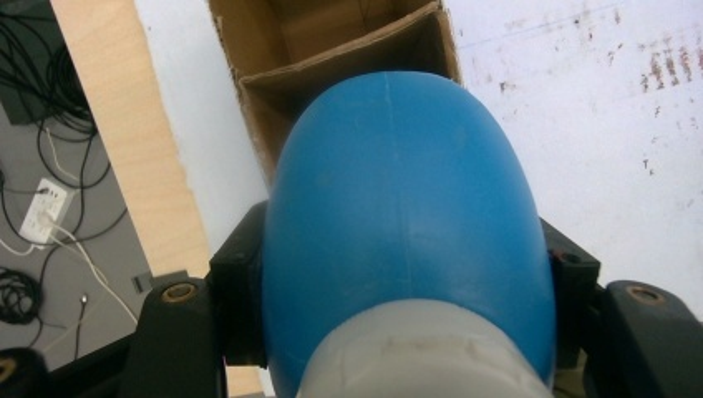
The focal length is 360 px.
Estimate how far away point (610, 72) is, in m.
0.305
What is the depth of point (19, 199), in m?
1.111
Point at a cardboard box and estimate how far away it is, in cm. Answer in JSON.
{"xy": [300, 45], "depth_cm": 31.4}
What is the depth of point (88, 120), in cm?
102.5
